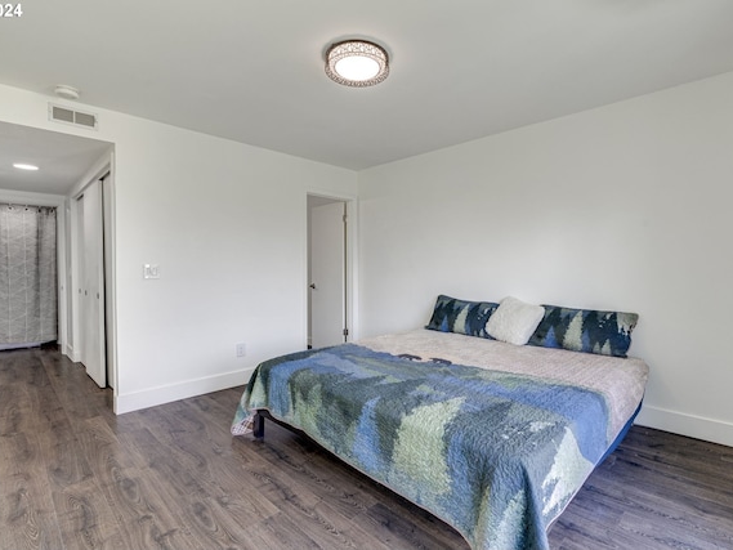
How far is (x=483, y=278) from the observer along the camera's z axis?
3528 mm

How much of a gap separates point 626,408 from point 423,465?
1314 mm

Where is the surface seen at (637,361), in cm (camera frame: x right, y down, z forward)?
(183, 58, 247)

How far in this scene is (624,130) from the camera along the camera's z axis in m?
2.69

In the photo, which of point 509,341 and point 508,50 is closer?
point 508,50

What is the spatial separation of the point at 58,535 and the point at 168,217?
7.47 ft

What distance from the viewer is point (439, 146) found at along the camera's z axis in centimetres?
375

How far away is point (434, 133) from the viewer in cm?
337

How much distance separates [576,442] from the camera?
151 centimetres

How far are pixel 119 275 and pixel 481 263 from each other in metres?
3.10

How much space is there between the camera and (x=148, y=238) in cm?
313

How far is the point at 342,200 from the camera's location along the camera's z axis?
15.6ft

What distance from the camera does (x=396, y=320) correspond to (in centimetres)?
434

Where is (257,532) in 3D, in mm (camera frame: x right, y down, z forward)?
(-488, 1152, 1680)

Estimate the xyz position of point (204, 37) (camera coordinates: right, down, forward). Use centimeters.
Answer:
(-84, -123, 196)

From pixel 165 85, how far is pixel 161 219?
1126 mm

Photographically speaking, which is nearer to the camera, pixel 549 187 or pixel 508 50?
pixel 508 50

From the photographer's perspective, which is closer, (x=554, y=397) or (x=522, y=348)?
(x=554, y=397)

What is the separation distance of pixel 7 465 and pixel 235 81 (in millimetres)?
2700

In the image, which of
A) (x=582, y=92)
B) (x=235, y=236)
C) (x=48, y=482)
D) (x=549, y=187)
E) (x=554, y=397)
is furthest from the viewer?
(x=235, y=236)

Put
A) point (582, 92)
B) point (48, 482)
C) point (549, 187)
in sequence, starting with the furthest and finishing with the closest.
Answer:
point (549, 187) → point (582, 92) → point (48, 482)

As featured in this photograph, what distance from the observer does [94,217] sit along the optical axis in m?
3.72

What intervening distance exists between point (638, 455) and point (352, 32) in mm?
2990
